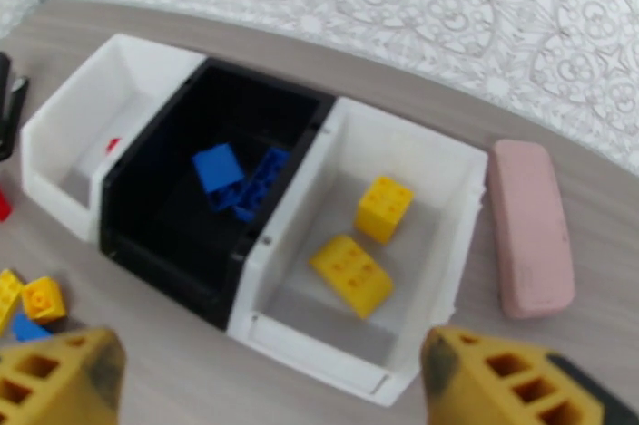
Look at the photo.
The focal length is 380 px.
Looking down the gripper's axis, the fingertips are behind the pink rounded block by 14.8 cm.
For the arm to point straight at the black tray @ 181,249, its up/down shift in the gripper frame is 11.2 cm down.
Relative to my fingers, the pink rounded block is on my right.
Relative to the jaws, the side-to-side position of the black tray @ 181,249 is 8.0 cm to the left.
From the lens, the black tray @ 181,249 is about 29.8 cm away.
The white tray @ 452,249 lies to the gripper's right.
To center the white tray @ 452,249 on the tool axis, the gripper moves 10.6 cm to the right and 5.8 cm down.
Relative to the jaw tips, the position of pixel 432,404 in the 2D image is lower.
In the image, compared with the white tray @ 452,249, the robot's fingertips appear lower.
